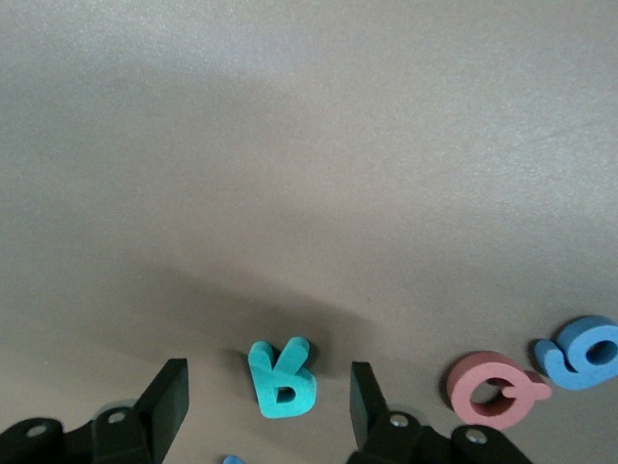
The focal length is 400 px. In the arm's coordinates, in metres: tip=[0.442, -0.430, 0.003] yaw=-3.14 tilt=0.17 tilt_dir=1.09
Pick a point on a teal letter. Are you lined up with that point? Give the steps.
Teal letter: pixel (282, 377)
Going straight down, the gripper lands at: (269, 386)
Error right in the image ≈ 0.005 m
Error up in the image ≈ 0.005 m
Image right, in the arm's axes = (cos(yaw), sin(yaw)) = (cos(-3.14), sin(-3.14)) = (-1.000, -0.002)
Image up, in the arm's axes = (-sin(yaw), cos(yaw)) = (0.002, -1.000)
Move = error right × image right + error up × image up = 0.005 × (-1.000, -0.002) + 0.005 × (0.002, -1.000) = (-0.005, -0.005) m
Goal = tip + move = (0.442, -0.430) + (-0.005, -0.005) = (0.437, -0.435) m
Length of the move = √((-0.005)² + (-0.005)²) = 0.007 m
Lined up (within 0.02 m)? 0.007 < 0.02, so yes
